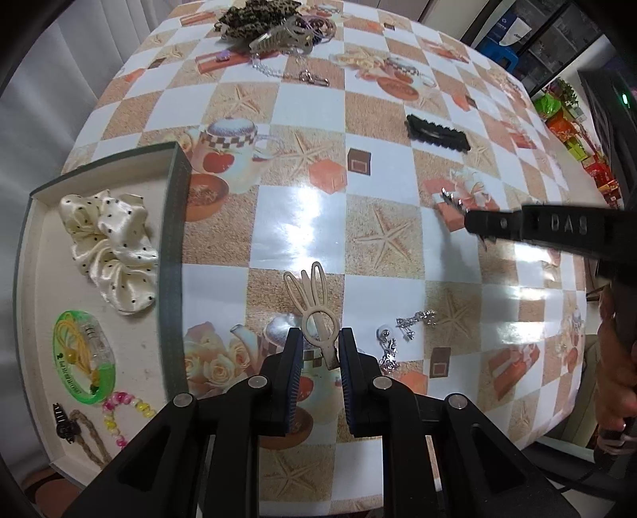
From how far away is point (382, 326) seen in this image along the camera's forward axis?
0.558 feet

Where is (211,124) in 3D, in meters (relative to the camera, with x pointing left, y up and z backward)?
(0.097, 0.131, -0.175)

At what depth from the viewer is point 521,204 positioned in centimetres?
22.4

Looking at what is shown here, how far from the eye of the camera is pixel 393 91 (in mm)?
214

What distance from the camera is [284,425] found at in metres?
0.06

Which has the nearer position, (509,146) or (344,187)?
(344,187)

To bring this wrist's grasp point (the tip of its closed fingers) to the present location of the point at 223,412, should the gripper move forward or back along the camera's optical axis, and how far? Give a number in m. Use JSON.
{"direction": "back", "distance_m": 0.072}

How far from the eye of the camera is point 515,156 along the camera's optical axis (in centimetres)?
24.0

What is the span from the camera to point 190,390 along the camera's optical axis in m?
0.14

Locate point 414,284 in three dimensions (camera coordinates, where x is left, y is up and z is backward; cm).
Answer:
(-7.2, -1.0, -18.0)

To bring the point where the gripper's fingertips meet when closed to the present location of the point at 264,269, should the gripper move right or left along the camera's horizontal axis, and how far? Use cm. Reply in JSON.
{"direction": "left", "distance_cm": 3.8}

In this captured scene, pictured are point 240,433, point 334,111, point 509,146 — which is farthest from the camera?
point 509,146

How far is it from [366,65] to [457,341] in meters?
0.32

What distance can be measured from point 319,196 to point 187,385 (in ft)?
0.55

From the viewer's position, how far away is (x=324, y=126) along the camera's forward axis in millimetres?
190

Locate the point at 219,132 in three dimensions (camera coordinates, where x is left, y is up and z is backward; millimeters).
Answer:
(87, 120, -175)

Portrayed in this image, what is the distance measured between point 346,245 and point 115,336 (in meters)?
0.19

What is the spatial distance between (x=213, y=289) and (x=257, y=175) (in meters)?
0.09

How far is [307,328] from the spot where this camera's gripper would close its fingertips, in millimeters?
10

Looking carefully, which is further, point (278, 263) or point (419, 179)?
point (419, 179)

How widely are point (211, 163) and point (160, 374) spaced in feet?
0.54

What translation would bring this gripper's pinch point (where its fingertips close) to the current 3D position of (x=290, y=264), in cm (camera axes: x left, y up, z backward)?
(2.0, 3.9, -3.7)

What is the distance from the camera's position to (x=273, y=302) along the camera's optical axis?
16.2cm

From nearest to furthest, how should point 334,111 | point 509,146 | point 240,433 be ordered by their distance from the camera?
point 240,433
point 334,111
point 509,146

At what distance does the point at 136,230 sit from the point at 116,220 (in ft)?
0.06

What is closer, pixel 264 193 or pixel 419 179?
pixel 264 193

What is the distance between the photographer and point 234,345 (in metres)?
0.15
